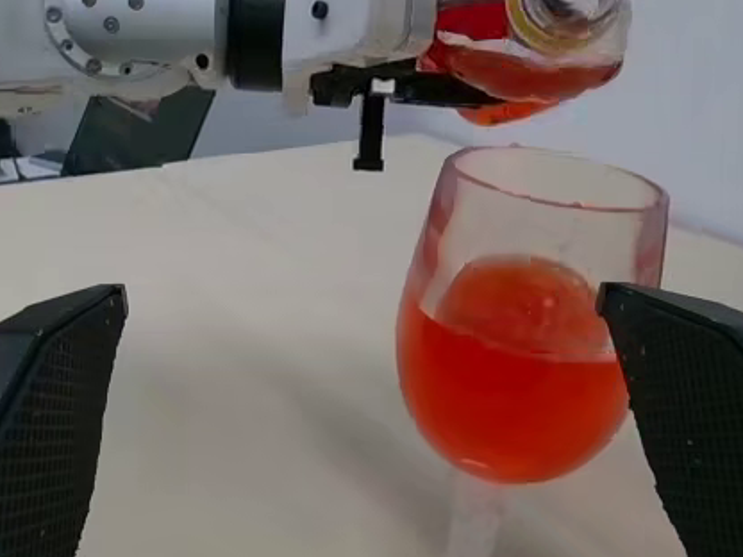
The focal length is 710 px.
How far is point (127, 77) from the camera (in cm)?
25.9
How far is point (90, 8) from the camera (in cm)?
24.3
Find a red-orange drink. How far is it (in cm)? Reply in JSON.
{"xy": [513, 390], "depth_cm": 18.1}
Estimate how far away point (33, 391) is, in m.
0.070
